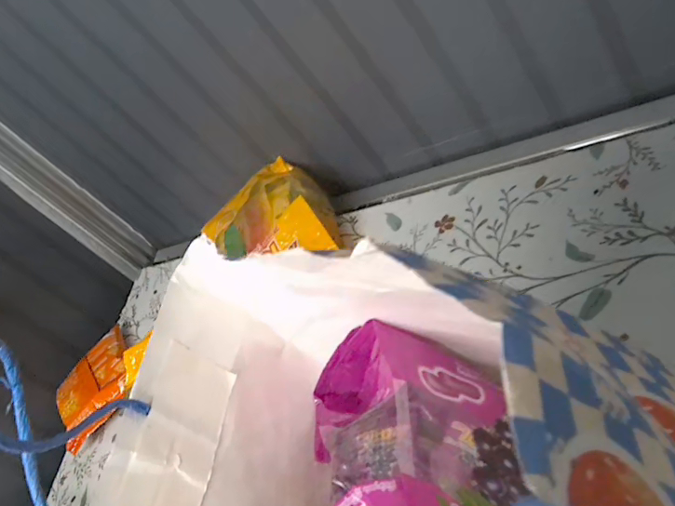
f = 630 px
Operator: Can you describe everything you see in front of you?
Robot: An open paper bag with a blue and white checkered outside and a blue cord handle holds shiny pink-purple packaging with pictures of dark berries. Behind it is a yellow packet, and an orange packet lies to the left. They sit on a white surface with a floral pattern, next to grey ridged panels.
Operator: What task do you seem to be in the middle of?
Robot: Packing or unpacking a bag of snacks
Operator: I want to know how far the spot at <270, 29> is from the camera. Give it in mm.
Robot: 577
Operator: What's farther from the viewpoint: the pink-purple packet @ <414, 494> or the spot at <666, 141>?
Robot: spot at <666, 141>
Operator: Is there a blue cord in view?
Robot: Yes, at the left
